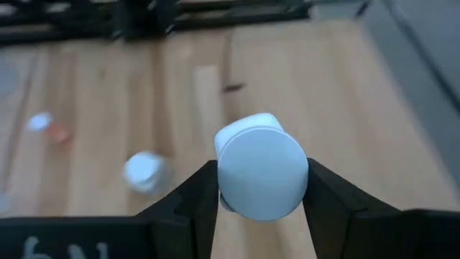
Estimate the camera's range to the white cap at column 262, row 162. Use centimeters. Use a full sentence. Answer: The distance from the camera to the white cap at column 262, row 162 is 9.7 centimeters.
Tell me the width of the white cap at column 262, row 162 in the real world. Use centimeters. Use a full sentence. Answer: The span of the white cap at column 262, row 162 from edge to edge is 3.7 centimeters.
